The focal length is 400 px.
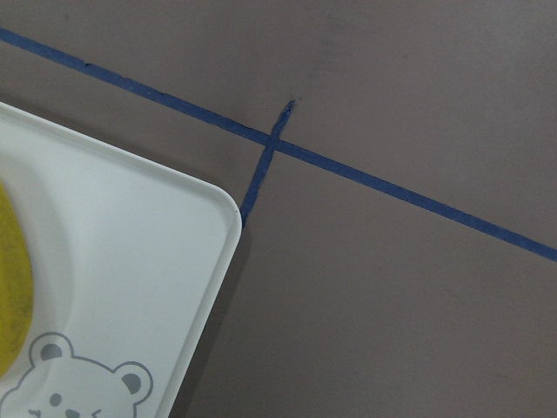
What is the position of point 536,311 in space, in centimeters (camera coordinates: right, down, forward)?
(22.3, 8.6, 34.8)

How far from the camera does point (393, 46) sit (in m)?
0.344

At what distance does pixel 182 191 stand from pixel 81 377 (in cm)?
17.1

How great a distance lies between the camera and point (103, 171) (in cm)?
32.8

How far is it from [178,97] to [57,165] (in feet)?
0.369

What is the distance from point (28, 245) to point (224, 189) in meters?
0.164

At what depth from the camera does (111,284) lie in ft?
1.076

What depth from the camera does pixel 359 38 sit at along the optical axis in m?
0.343

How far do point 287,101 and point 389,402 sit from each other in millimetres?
267

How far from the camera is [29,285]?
0.317 m

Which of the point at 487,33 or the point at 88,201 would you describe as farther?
the point at 487,33

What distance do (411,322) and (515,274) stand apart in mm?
100

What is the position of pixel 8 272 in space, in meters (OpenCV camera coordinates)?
(-0.199, 0.045, 0.297)

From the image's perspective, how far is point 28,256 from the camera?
0.321 meters

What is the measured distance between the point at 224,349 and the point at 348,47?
0.273 metres

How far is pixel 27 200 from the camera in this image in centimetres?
32.6

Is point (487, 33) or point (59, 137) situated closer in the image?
point (59, 137)

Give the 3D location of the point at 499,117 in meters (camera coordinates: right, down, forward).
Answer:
(0.191, -0.081, 0.349)

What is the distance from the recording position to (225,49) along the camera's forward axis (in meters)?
0.336

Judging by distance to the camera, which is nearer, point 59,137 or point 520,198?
point 59,137

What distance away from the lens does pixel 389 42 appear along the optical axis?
344 mm
